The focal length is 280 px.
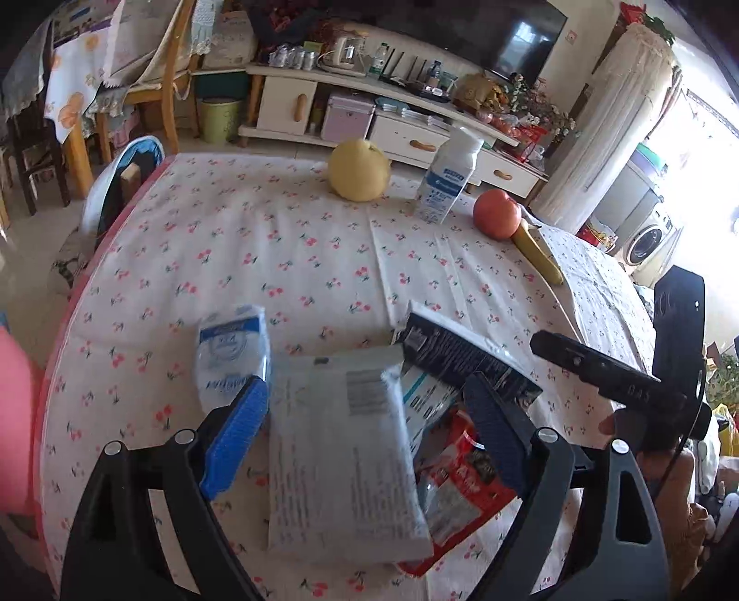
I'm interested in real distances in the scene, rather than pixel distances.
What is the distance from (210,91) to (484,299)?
59.80 inches

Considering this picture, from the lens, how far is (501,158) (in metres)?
1.326

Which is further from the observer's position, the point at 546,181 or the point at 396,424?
the point at 546,181

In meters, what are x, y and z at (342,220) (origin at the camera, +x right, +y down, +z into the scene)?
(-0.027, -0.095, 0.320)

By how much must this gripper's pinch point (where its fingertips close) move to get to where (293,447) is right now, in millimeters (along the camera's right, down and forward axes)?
(-42, 50, 16)

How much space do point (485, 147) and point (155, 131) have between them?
1.961 meters

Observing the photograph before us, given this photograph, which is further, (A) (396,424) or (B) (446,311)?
(B) (446,311)

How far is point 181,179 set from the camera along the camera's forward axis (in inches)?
11.54

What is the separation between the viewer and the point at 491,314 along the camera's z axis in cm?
29.8

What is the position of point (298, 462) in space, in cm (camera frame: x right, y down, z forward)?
(-3.9, 9.2, 14.1)

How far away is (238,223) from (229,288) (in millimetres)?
89

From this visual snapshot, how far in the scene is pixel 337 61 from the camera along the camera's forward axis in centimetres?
93.4

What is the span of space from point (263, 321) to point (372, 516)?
0.146 m

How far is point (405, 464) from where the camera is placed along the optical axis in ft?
0.472

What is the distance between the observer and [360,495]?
130mm

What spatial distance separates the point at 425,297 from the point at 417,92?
132.3cm

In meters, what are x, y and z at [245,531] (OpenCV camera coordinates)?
(-0.075, 0.144, 0.122)

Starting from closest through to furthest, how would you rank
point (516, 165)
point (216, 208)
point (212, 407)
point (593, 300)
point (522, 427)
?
point (522, 427) → point (212, 407) → point (216, 208) → point (593, 300) → point (516, 165)

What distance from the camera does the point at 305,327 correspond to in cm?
22.6

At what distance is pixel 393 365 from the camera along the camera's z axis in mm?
178

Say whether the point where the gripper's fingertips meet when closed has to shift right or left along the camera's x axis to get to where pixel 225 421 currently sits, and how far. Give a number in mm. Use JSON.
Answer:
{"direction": "left", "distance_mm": 45}

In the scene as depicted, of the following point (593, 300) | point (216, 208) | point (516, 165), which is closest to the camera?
point (216, 208)

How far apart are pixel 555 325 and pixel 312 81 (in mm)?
1301

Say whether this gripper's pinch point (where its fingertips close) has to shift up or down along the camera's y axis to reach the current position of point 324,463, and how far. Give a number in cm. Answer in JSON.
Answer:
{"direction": "down", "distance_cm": 5.6}

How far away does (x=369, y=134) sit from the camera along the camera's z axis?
3.975ft

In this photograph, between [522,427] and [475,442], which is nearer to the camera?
[522,427]

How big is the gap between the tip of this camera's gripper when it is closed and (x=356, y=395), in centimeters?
4.2
